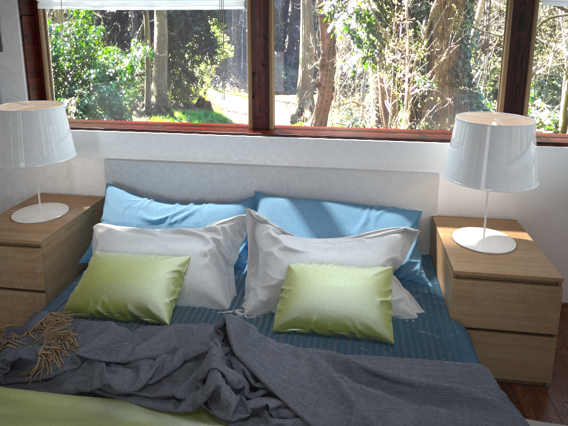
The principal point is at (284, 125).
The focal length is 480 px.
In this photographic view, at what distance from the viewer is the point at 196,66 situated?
109 inches

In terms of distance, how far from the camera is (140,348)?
5.30 ft

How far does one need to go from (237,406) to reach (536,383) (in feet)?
4.62

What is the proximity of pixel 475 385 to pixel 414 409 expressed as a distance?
28 cm

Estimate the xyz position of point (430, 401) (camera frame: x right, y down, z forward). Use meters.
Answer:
(0.43, 0.82, 1.44)

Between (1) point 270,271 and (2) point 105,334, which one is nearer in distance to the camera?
(2) point 105,334

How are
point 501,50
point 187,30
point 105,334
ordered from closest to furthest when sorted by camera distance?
1. point 105,334
2. point 501,50
3. point 187,30

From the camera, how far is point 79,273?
2.60 m

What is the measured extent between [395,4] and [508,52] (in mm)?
635

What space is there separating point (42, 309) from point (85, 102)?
1242 millimetres

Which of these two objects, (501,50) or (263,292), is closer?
(263,292)

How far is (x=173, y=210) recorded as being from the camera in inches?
101

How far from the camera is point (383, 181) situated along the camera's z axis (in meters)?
2.58

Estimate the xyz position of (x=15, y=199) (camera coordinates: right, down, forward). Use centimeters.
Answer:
(-165, 46, 297)

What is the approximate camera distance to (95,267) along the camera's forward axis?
2.11 metres

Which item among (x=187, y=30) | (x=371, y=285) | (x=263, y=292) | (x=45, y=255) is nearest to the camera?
(x=371, y=285)

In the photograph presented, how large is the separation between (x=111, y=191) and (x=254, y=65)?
106 centimetres

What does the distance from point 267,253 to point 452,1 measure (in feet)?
5.18

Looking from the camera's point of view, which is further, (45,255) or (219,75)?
(219,75)

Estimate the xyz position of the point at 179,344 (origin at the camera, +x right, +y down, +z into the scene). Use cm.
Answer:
(-36, 75, 165)

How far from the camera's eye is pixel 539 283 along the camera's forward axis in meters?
1.98

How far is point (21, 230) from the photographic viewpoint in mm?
2386

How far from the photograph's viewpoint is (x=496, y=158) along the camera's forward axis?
202 cm
